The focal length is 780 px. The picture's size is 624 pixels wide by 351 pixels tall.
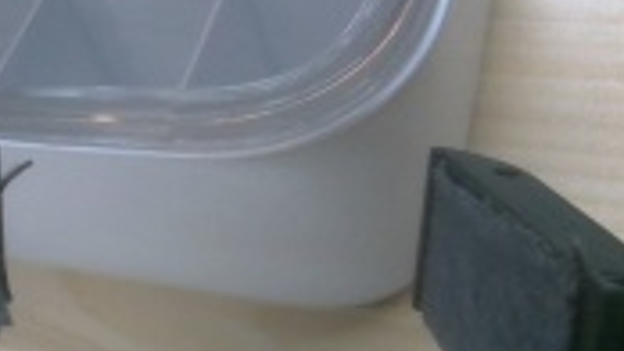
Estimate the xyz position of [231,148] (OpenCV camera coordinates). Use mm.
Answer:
(-16, -5, 149)

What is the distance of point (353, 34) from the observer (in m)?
0.153

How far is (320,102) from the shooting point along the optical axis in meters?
0.149

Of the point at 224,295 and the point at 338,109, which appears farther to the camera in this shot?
the point at 224,295

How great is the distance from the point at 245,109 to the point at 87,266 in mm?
102

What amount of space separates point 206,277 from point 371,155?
0.071 meters

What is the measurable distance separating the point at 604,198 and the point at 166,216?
0.114 m

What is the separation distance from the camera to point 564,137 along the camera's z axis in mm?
234

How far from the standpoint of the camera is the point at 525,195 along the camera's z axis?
9.3cm

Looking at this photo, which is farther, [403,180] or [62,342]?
[62,342]

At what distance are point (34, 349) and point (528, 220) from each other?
0.182 metres

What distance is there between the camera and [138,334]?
224 mm

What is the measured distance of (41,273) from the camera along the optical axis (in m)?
0.242

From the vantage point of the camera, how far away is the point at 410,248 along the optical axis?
0.654ft

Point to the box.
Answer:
(134,41)

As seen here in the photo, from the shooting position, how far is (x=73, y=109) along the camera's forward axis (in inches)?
6.24

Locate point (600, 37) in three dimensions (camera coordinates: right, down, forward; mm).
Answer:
(82, -41, 250)
